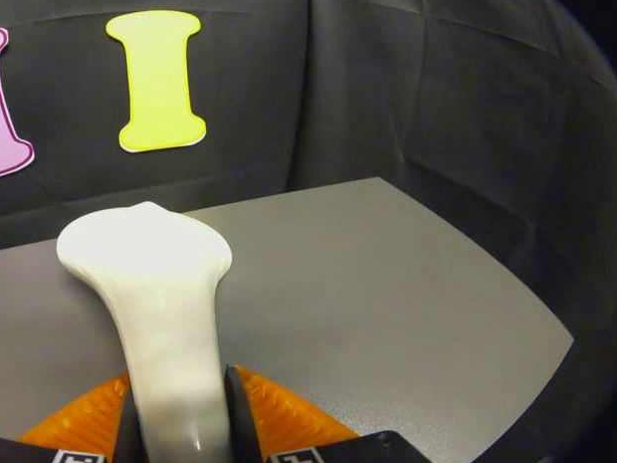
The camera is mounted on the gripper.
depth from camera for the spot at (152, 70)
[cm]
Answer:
47.7 cm
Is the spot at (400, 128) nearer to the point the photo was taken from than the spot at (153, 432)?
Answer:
no
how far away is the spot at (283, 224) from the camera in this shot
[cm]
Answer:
27.4 cm
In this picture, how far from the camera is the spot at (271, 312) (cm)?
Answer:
18.9 cm
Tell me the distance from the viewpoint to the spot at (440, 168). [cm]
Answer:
63.9 cm
